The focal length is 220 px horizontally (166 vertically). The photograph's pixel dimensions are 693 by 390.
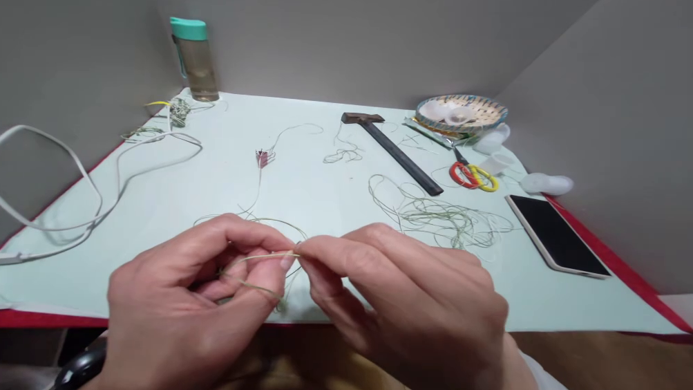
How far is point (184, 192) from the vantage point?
0.884 ft

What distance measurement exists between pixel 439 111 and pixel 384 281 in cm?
58.7

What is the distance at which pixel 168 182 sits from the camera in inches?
10.71

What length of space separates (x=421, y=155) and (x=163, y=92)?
1.969ft

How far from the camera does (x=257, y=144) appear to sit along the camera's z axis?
383 millimetres

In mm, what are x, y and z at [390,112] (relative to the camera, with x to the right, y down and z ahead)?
(109, -290, 603)

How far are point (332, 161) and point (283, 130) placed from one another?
0.495 ft

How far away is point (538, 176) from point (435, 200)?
0.754ft

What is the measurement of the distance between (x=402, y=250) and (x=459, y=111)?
64.8 cm

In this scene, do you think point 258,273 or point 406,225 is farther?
point 406,225

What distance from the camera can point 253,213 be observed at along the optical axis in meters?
0.28

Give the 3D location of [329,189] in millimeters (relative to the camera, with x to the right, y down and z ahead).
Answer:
(-30, -12, 349)

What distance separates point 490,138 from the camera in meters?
0.56

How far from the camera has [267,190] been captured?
31.2 centimetres

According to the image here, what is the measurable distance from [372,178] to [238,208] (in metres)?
0.23

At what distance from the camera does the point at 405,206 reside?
372 millimetres

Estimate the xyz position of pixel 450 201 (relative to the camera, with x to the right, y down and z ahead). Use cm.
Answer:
(16.9, 1.4, 41.6)

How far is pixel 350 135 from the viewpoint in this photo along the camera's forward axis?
486 mm

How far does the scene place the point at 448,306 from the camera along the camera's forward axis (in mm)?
88
